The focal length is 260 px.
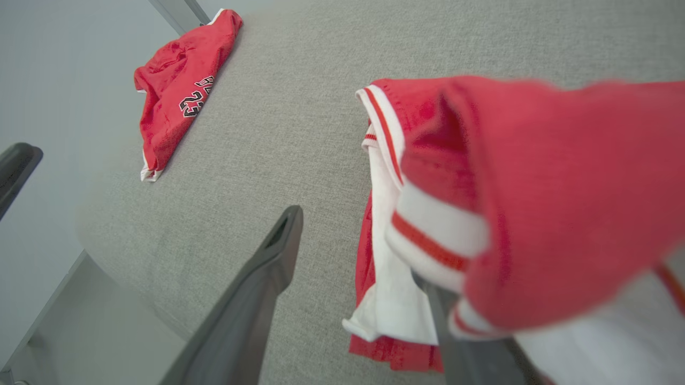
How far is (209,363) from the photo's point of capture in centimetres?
5.4

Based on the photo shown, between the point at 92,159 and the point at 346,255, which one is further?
the point at 92,159

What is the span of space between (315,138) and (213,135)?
13.7 cm

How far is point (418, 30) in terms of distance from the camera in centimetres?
24.1

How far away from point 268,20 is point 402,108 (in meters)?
0.373

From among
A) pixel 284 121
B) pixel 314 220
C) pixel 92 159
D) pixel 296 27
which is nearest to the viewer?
pixel 314 220

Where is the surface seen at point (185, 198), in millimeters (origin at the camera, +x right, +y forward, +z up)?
(-155, 262, -7)

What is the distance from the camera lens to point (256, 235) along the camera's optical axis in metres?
0.205

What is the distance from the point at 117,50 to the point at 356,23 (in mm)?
932

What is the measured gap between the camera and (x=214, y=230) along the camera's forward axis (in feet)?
0.746

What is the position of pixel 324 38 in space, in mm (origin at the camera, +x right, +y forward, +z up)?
(-19, 298, 174)

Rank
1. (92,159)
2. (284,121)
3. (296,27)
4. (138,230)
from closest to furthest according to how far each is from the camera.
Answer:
(284,121) → (138,230) → (296,27) → (92,159)

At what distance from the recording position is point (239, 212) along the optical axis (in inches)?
8.74

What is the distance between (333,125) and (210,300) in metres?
0.170

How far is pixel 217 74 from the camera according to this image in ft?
1.198

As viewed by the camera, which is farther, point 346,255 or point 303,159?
point 303,159

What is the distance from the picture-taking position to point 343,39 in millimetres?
282

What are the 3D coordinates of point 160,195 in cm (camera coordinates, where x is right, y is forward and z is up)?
(-19.6, 28.4, -0.5)

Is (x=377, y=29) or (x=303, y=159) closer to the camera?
(x=303, y=159)

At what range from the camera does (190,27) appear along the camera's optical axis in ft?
3.142

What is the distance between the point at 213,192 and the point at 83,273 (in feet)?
3.491

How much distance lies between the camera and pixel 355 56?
0.256m

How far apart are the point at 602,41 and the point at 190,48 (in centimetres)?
45.0
